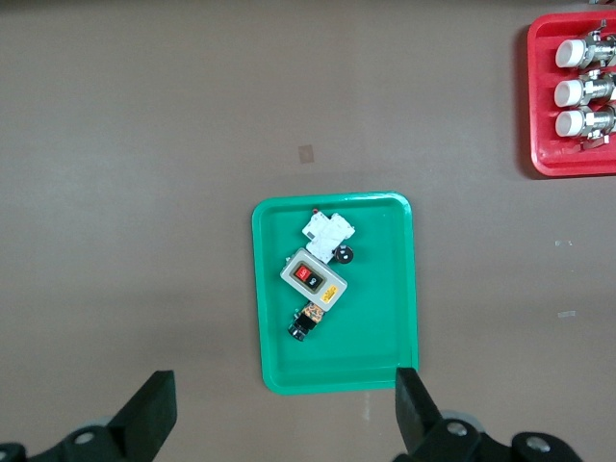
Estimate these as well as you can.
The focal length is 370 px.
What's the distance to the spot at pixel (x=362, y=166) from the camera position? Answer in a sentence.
The depth of the spot at pixel (x=362, y=166) is 63.6 centimetres.

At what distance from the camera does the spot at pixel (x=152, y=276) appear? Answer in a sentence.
The camera's distance to the spot at pixel (x=152, y=276) comes out to 64.0 centimetres.

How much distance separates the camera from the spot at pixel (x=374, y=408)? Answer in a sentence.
The camera depth at the spot at pixel (x=374, y=408) is 65.9 centimetres.

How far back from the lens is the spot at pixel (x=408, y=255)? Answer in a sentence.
The camera is separated from the spot at pixel (x=408, y=255) by 61.9 centimetres.

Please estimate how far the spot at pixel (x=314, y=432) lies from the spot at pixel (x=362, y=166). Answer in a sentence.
The actual distance between the spot at pixel (x=314, y=432) and the spot at pixel (x=362, y=166) is close to 47.5 centimetres.

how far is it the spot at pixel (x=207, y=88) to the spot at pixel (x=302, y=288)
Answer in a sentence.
The straight-line distance between the spot at pixel (x=207, y=88) and the spot at pixel (x=302, y=288) is 37.0 centimetres.

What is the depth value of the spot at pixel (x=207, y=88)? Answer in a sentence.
Along the camera's viewing axis, the spot at pixel (x=207, y=88) is 62.4 centimetres out.

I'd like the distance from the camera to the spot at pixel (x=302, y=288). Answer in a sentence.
The z-distance from the camera to the spot at pixel (x=302, y=288) is 59.0 centimetres.

